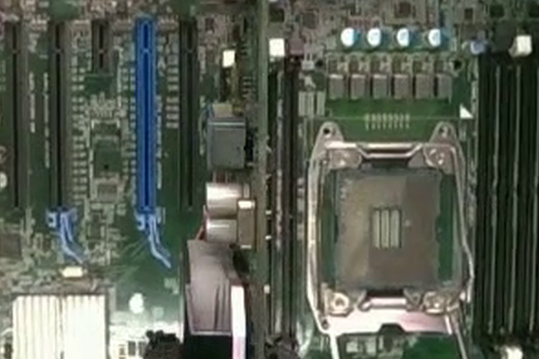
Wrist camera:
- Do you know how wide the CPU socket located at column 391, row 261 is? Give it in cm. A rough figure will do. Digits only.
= 8
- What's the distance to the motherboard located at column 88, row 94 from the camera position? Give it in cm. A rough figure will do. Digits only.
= 34
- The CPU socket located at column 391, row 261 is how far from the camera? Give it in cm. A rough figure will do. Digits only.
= 35
